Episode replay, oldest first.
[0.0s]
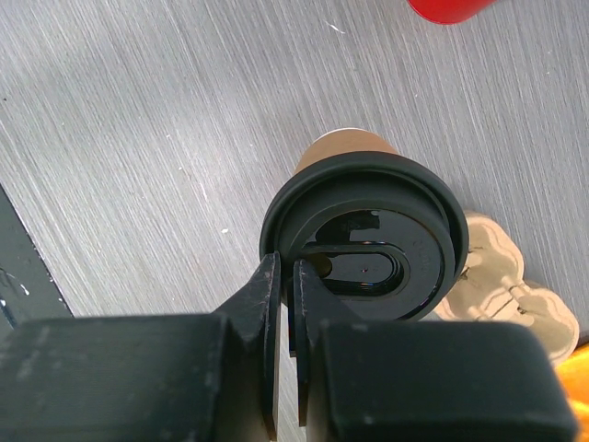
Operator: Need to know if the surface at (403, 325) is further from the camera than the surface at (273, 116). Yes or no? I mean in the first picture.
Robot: no
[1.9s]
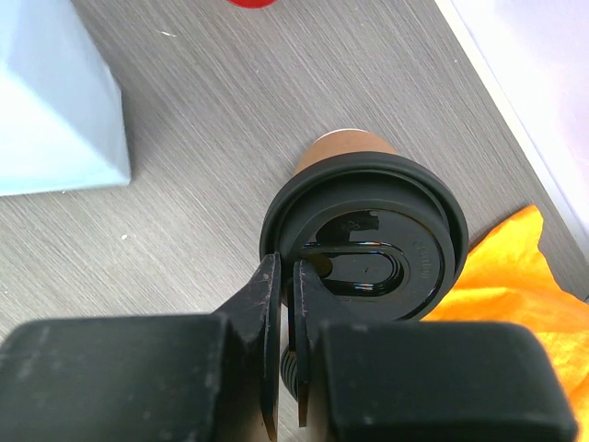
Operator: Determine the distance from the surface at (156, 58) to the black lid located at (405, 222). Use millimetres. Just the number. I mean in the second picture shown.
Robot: 394
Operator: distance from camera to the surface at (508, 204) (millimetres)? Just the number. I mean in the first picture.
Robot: 423
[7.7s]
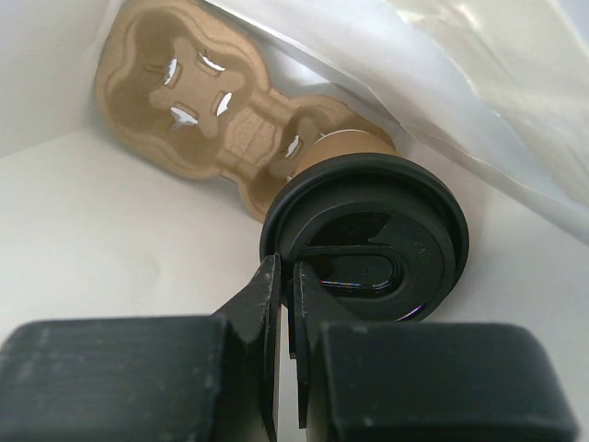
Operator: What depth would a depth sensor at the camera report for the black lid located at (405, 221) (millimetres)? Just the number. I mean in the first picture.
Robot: 132
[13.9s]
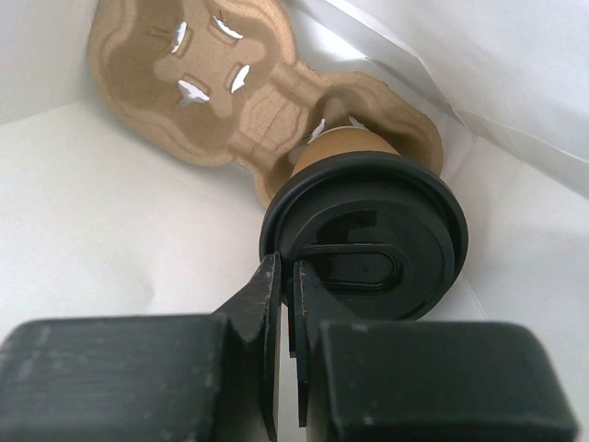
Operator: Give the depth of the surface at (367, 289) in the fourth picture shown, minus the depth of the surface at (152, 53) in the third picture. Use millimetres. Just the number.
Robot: -111
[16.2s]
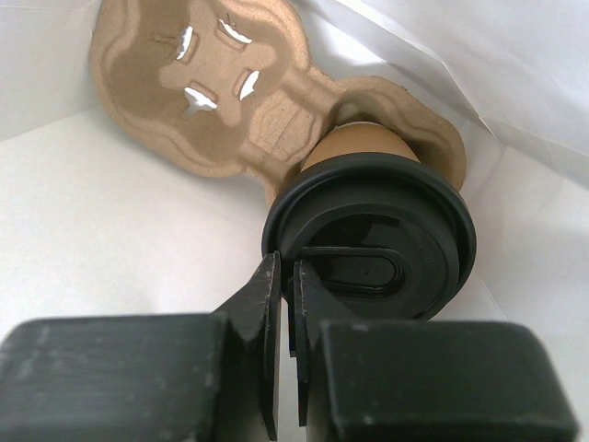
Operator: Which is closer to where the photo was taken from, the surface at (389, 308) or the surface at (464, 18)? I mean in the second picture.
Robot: surface at (389, 308)
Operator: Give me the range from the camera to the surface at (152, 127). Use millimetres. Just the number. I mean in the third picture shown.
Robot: 281
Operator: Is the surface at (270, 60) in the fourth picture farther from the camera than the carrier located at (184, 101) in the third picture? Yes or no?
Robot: no
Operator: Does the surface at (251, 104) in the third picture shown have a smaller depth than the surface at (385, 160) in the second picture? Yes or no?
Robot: no
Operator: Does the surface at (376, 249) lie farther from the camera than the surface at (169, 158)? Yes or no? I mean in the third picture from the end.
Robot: no
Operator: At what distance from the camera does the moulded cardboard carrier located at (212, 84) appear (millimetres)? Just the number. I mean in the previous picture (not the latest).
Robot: 244
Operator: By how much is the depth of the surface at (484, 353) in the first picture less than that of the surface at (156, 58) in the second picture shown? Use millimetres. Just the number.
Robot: 381
